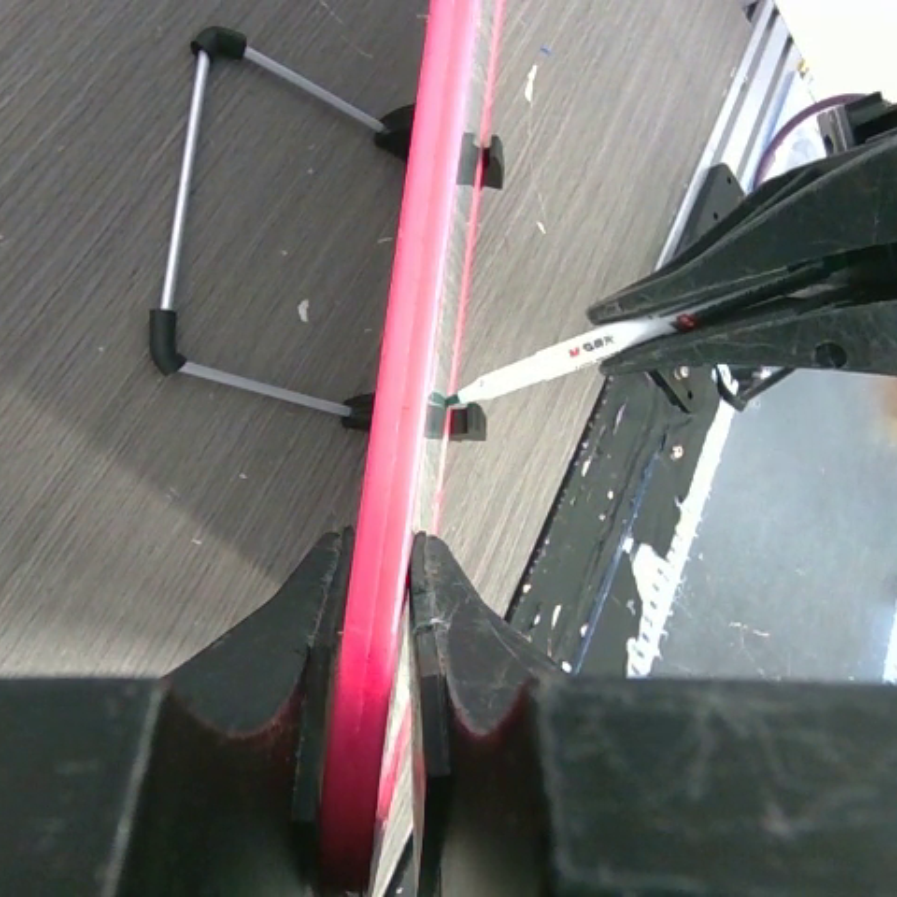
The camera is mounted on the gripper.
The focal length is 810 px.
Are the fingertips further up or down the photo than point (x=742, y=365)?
down
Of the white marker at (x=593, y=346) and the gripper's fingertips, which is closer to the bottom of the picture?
the gripper's fingertips
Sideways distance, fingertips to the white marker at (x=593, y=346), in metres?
right by 0.07 metres
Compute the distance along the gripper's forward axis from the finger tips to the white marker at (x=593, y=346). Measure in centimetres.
approximately 11 centimetres
